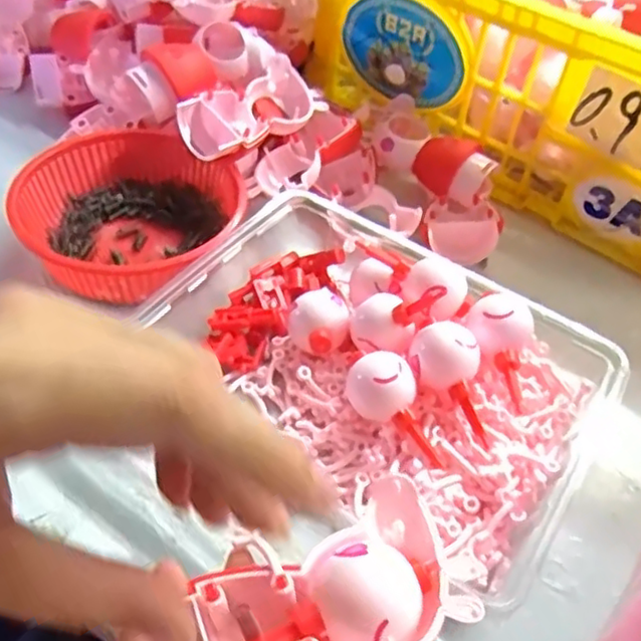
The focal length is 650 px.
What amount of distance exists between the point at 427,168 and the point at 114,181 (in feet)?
0.730

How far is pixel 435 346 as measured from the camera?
1.054 feet

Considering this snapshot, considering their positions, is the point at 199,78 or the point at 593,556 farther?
the point at 199,78

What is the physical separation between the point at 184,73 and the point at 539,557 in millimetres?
375

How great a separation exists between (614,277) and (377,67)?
0.239 m

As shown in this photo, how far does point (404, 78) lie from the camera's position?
49.9 cm

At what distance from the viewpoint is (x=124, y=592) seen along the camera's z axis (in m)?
0.161

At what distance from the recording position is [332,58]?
0.541 m

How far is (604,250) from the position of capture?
18.17 inches

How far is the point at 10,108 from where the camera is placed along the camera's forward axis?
54.0 cm

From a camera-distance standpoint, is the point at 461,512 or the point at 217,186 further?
the point at 217,186

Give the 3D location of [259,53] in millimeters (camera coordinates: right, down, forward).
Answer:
(-43, -191, 466)

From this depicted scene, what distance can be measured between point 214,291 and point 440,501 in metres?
0.191

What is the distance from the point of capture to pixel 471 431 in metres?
0.322

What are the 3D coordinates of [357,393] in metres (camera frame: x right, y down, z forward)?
(0.018, 0.037, 0.327)

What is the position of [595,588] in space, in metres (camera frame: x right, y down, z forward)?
(0.130, 0.127, 0.309)

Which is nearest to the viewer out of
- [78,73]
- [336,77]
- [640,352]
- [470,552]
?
[470,552]

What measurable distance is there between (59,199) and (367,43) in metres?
0.259

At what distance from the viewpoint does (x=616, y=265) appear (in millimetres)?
461

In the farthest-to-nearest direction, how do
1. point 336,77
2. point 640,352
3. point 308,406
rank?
1. point 336,77
2. point 640,352
3. point 308,406

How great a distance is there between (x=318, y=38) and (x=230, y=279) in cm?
25.0

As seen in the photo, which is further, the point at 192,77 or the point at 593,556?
the point at 192,77

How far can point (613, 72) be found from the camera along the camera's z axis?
0.403m
